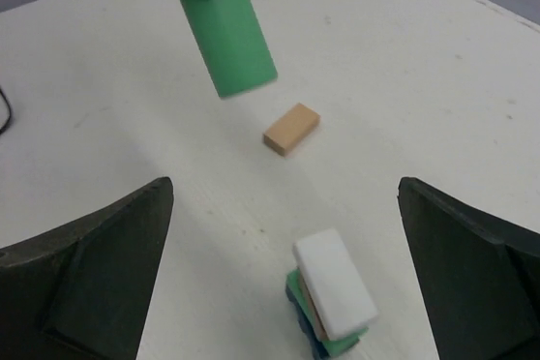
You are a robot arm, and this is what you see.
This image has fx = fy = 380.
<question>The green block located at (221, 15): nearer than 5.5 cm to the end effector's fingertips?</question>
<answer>Nope</answer>
